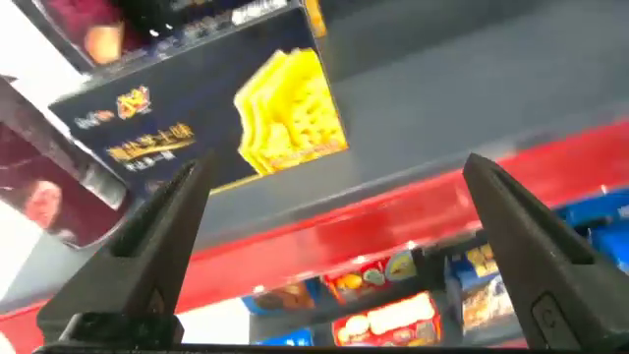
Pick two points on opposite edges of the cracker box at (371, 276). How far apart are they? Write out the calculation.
True size ≈ 14.1 cm
Edge pixels: (330, 289), (414, 264)
Size in the image = √((414 - 330)² + (289 - 264)²) = 88 px
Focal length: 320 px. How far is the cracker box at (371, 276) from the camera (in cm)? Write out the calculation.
Distance from the camera = focal length × true size / size in the image = 320 × 14.1 / 88 = 51.3 cm
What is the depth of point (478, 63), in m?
0.252
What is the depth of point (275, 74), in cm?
18.7
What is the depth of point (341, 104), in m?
0.268
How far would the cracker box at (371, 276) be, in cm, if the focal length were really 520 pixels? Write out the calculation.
Distance from the camera = focal length × true size / size in the image = 520 × 14.1 / 88 = 83.3 cm
